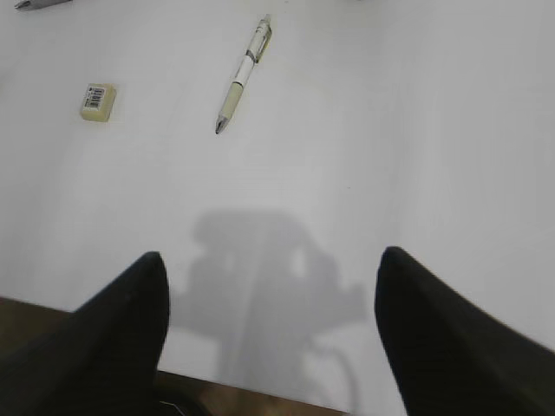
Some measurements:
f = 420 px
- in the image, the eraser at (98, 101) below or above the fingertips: above
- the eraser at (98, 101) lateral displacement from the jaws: left: 15 cm
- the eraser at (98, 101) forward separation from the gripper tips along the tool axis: 27 cm
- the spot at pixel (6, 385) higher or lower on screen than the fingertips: lower
